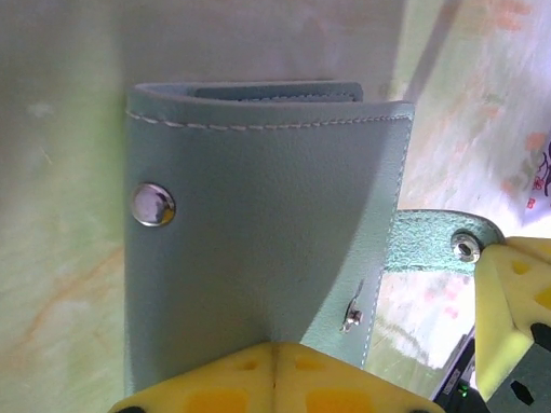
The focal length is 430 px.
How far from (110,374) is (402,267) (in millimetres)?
93

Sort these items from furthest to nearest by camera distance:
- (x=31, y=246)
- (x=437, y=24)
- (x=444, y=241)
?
(x=437, y=24) > (x=444, y=241) > (x=31, y=246)

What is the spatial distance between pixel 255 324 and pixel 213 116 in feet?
0.14

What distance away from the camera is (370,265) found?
0.11 m

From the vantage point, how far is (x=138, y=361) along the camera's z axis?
0.251 feet

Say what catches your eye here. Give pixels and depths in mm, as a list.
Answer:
- card holder (257, 217): 78 mm
- metal snap (152, 205): 67 mm

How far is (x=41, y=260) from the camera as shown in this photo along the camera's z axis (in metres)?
0.06

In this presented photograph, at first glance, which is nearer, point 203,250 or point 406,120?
point 203,250

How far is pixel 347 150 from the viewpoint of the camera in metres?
0.09

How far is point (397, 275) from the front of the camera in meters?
0.20

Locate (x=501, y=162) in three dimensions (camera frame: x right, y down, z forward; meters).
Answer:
(0.183, -0.036, 0.343)

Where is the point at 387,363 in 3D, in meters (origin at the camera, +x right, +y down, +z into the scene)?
(0.062, 0.088, 0.236)

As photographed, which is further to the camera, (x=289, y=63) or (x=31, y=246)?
(x=289, y=63)

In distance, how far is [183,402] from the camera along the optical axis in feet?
0.22

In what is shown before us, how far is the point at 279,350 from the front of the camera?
0.277 ft

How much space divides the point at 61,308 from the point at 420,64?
0.14 metres

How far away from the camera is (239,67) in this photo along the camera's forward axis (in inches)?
3.23
